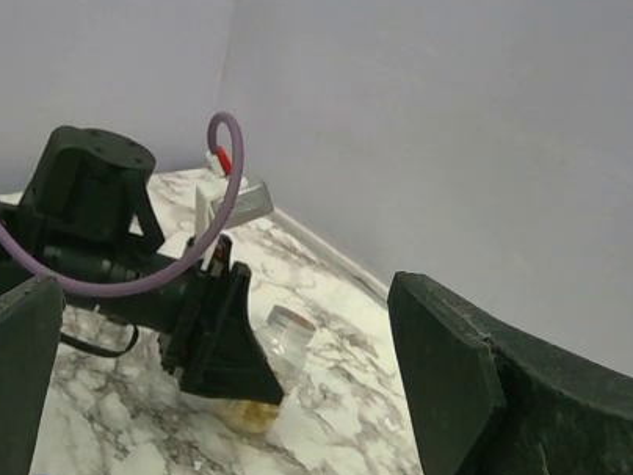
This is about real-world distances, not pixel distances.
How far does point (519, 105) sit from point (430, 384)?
1.723 ft

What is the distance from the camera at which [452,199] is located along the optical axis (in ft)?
2.207

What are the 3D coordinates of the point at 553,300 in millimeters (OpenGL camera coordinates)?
(224, -59, -612)

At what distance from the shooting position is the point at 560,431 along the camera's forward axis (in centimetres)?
7.6

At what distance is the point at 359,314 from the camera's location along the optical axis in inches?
27.45

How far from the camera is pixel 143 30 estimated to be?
0.799m

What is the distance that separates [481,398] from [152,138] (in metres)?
0.859

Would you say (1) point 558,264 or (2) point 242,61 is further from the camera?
(2) point 242,61

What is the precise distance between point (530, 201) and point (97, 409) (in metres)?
0.434

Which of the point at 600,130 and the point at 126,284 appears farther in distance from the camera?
the point at 600,130

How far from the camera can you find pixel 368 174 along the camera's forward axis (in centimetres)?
75.2

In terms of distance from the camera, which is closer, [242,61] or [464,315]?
[464,315]

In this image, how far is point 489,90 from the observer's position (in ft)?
2.017

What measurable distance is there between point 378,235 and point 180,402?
0.337 metres

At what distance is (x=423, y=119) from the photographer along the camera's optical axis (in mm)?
679

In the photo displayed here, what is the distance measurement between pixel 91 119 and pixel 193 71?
0.170 m

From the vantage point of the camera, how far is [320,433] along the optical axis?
0.532 metres

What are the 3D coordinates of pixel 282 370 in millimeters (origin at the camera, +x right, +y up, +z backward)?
(-27, -103, -483)

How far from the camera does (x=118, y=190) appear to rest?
387mm

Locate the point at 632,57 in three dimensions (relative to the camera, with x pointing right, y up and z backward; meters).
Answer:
(0.254, 0.146, -0.516)

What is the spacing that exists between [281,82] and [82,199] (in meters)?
0.499

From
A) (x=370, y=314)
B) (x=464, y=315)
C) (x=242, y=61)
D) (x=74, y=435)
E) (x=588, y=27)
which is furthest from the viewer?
(x=242, y=61)

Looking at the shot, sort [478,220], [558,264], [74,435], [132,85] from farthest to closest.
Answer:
[132,85]
[478,220]
[558,264]
[74,435]
